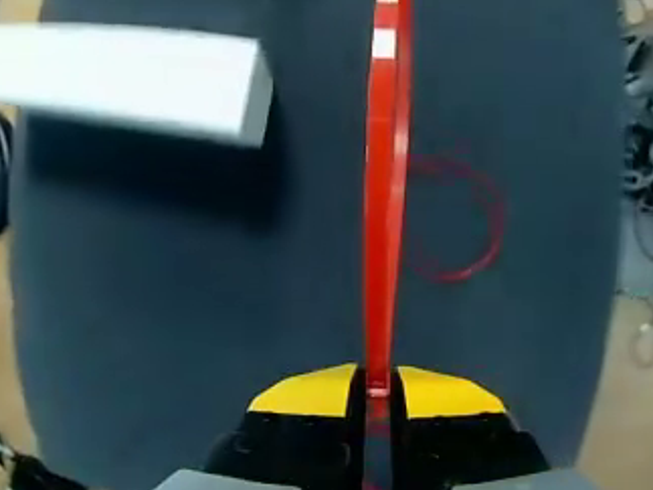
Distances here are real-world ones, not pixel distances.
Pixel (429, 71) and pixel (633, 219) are 0.899 m apart.
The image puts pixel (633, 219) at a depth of 0.920 m.
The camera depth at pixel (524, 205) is 0.396 m.
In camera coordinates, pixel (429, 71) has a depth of 0.378 m.
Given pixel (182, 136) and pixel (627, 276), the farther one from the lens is pixel (627, 276).
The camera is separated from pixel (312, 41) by 0.372 m.
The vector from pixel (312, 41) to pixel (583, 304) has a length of 0.400 m.
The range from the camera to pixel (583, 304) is 0.412 m.
